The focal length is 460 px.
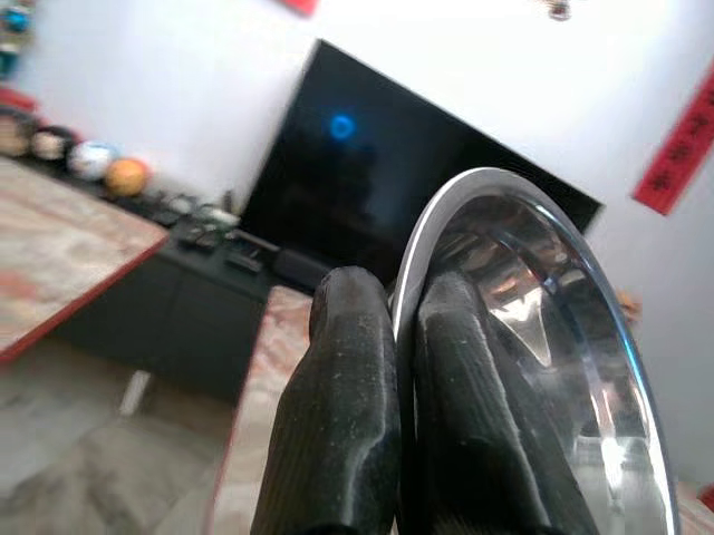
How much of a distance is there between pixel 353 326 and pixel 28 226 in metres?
0.650

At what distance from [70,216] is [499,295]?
2.236ft

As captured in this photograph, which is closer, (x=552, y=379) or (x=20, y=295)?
(x=552, y=379)

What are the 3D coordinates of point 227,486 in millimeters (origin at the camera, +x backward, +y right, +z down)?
(-340, -100, 162)

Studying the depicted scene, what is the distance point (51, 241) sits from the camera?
22.08 inches

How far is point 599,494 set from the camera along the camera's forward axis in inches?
6.84

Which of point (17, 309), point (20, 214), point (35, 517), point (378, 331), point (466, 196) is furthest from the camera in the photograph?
point (35, 517)

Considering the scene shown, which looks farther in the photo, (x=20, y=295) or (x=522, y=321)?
(x=20, y=295)

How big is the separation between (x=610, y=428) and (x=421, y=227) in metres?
0.146

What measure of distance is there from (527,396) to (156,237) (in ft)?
2.531

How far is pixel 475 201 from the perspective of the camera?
0.137m

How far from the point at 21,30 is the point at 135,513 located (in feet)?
4.277

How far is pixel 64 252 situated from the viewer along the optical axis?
54.9 cm

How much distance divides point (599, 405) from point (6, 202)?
0.718 m

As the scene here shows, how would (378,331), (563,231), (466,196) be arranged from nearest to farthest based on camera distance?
1. (378,331)
2. (466,196)
3. (563,231)

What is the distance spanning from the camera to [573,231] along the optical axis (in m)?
0.183

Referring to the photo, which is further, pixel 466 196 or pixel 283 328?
pixel 283 328

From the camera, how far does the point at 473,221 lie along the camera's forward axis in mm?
150

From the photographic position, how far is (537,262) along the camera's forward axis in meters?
0.185

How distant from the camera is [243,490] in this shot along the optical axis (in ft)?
1.125

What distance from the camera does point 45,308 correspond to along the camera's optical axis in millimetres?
431

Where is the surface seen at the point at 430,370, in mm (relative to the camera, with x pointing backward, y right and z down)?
(-69, 11, 15)

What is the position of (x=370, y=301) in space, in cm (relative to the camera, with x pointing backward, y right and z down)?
(-7.9, 0.2, 0.5)
